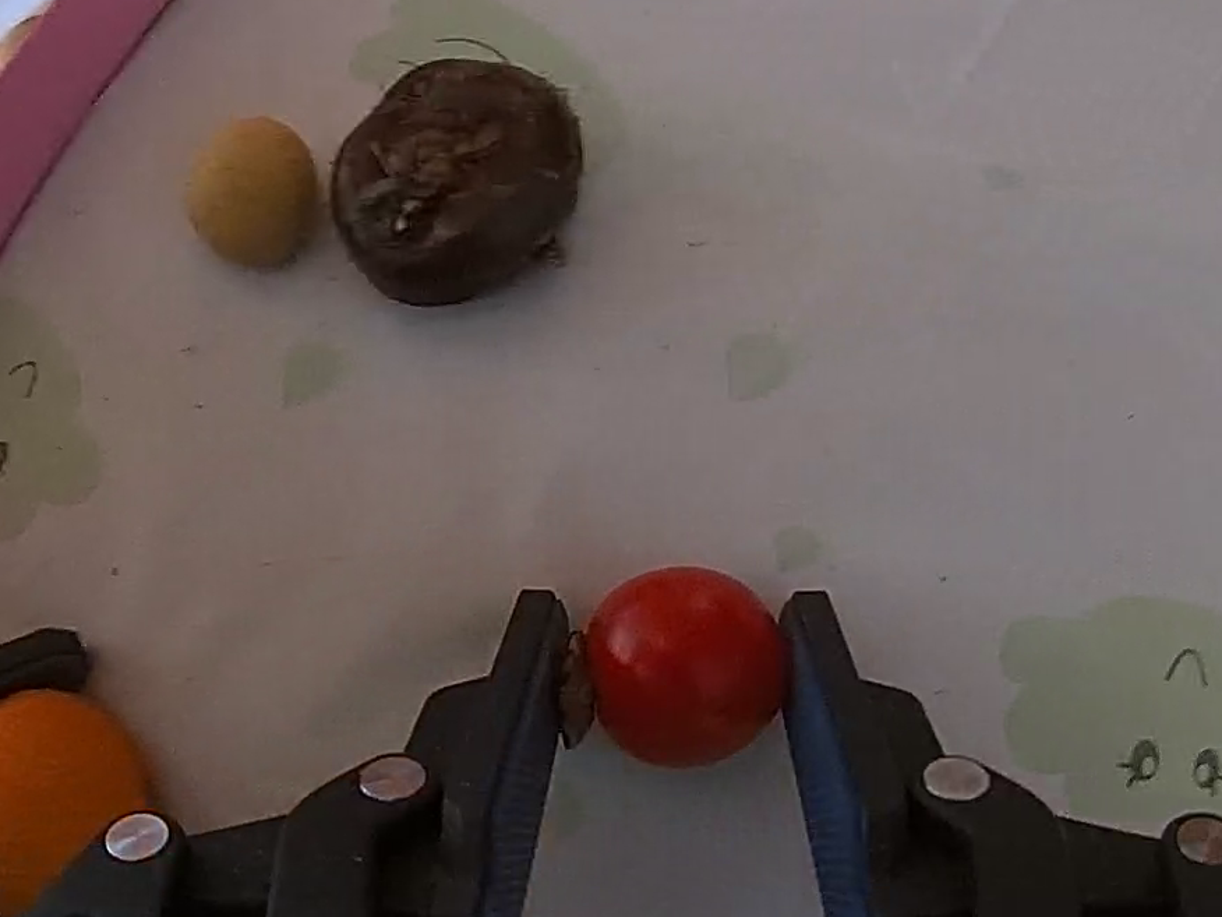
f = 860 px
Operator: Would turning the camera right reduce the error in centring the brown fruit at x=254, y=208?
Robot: no
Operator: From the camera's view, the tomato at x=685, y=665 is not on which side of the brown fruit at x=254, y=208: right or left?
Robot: left
